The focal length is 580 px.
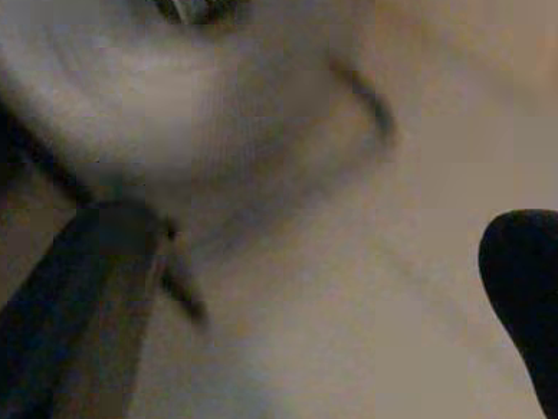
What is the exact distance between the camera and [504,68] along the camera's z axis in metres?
0.751

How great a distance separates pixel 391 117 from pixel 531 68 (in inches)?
7.25

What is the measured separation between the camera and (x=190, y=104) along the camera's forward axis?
567mm

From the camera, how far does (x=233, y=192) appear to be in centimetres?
80.1

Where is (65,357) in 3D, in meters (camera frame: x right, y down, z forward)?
(-0.024, 0.017, 0.067)

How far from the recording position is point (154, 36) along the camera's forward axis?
0.520 metres

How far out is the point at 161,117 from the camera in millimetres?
566

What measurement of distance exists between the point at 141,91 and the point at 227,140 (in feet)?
0.377

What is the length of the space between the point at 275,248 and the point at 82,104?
0.322 meters

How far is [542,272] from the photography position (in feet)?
0.284

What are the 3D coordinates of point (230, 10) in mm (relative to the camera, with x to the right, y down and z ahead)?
(-45, -186, 541)

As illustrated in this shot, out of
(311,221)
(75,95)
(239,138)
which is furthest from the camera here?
(311,221)

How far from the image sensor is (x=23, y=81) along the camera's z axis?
0.495 metres

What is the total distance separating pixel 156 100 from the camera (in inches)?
21.77

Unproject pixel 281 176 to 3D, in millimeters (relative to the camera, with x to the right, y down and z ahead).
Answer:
(3, -45, 788)

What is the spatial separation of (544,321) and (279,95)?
570mm

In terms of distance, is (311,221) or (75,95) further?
(311,221)

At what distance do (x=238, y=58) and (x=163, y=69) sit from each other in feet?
0.255

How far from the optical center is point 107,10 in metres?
0.492

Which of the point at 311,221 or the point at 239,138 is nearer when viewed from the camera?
the point at 239,138

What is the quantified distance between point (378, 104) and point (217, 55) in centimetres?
31.2

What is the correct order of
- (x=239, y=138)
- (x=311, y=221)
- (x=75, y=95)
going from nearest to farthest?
(x=75, y=95), (x=239, y=138), (x=311, y=221)
